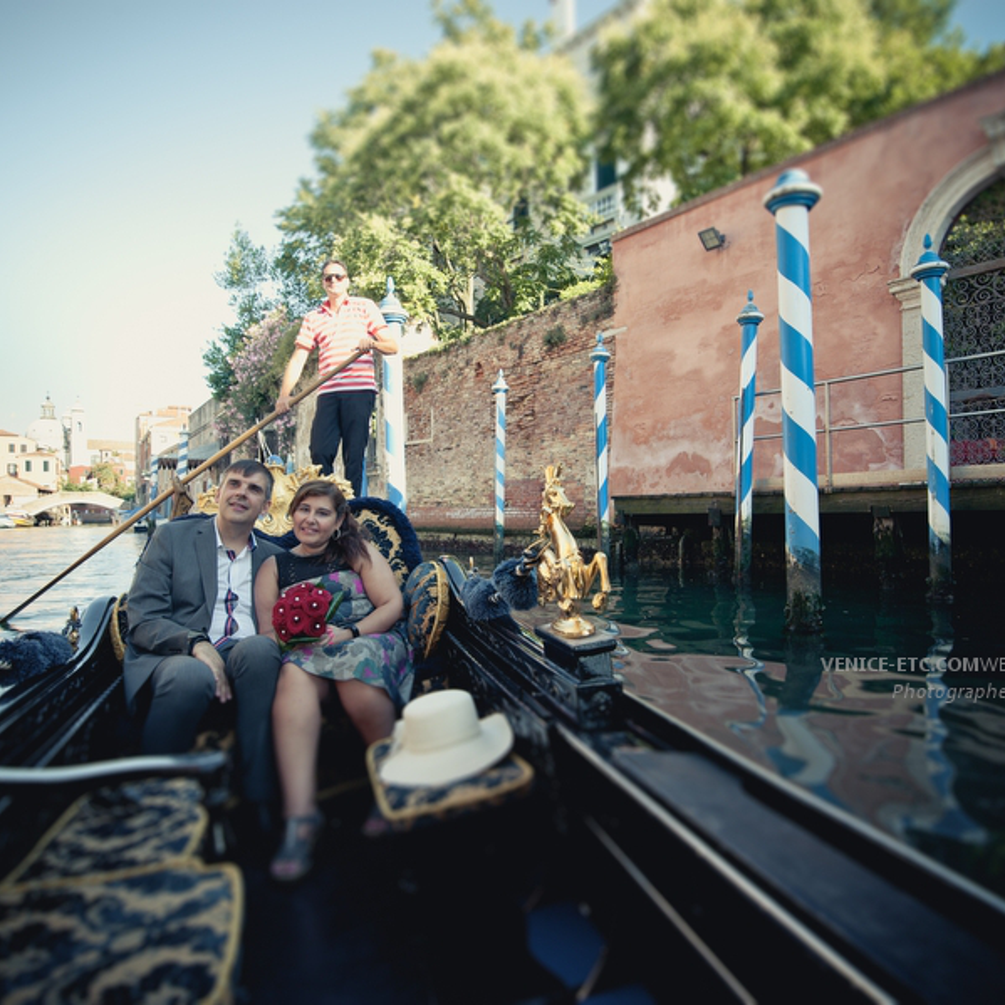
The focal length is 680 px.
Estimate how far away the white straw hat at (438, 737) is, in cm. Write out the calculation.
Opposite edges: (379, 771), (514, 736)
Real span ≈ 21.8 cm
Span in pixels = sqrt((514 - 379)^2 + (771 - 736)^2) = 139 px
Distance = focal length * real span / span in pixels = 680 * 21.8 / 139 = 106.6 cm
